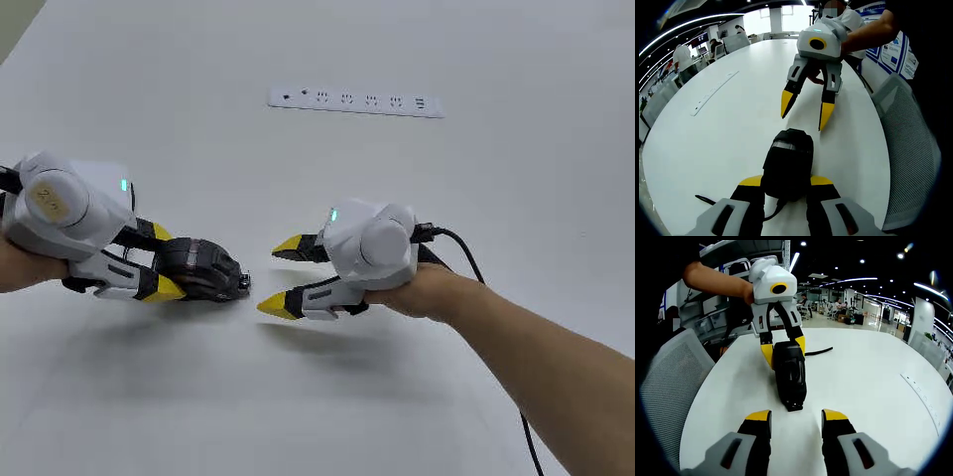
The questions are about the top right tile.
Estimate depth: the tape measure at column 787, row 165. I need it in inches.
around 3.3 inches
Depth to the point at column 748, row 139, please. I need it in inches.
around 7.7 inches
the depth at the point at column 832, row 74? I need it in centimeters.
around 16.5 centimeters
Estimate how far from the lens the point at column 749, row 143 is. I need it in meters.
around 0.188 meters
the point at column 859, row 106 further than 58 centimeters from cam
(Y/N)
N
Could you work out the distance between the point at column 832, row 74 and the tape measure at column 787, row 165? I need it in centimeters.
around 16.9 centimeters
